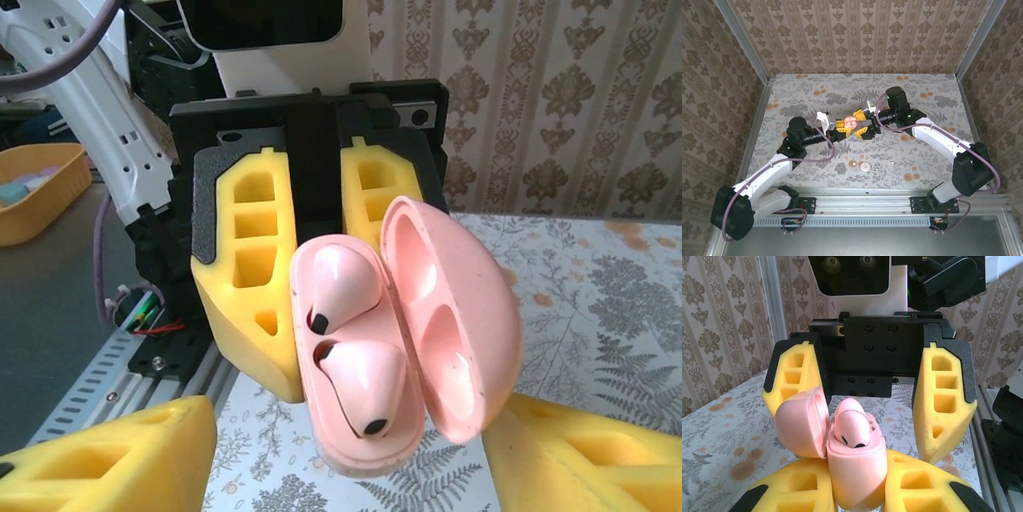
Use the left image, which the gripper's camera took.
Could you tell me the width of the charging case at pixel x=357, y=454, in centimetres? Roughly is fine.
4 cm
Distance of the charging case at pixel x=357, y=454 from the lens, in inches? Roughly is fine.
3 in
